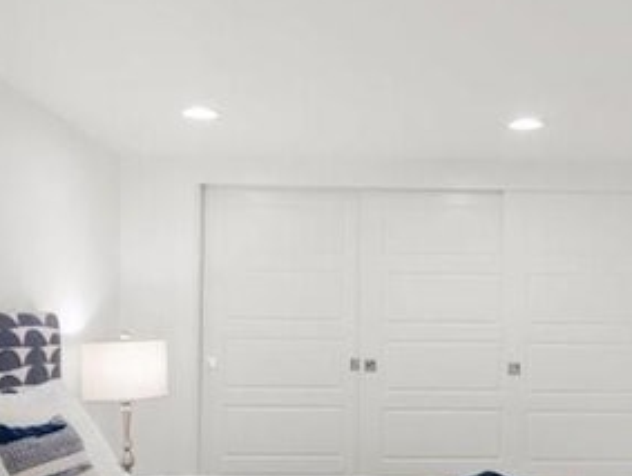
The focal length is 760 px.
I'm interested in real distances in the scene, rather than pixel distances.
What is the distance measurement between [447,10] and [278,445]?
114 inches

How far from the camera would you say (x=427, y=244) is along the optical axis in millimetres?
4356

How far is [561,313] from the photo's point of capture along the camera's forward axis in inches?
166

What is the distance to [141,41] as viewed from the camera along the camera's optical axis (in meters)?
2.63

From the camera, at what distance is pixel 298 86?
9.93ft

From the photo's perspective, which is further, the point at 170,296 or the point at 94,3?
the point at 170,296

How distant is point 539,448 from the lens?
13.6ft

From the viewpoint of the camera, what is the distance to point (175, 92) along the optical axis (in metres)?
3.20

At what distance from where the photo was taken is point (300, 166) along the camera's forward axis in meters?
4.38

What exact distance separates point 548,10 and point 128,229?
9.60 feet

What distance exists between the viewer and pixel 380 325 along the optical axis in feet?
14.2

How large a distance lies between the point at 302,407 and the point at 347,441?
32 centimetres

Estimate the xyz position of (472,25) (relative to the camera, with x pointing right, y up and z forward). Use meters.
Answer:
(0.48, 0.64, 2.30)

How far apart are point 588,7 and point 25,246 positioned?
238 centimetres

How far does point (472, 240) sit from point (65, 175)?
7.06 feet

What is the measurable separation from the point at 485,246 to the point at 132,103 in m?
2.07

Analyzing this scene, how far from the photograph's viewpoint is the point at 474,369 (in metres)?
4.25

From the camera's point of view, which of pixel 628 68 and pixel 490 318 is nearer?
pixel 628 68

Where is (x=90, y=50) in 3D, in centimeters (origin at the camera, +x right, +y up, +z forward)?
(-74, 62, 275)

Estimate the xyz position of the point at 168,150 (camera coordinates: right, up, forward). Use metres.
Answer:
(-0.77, 0.46, 4.31)

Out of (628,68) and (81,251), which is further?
(81,251)
